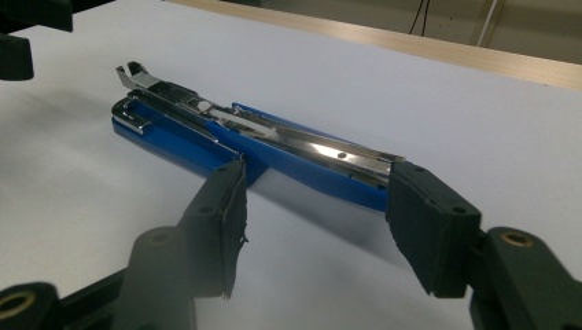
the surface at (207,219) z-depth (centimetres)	6.9
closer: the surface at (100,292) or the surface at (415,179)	surface at (100,292)
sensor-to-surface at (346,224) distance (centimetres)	15.3
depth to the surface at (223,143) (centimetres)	17.5
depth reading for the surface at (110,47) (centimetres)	34.5
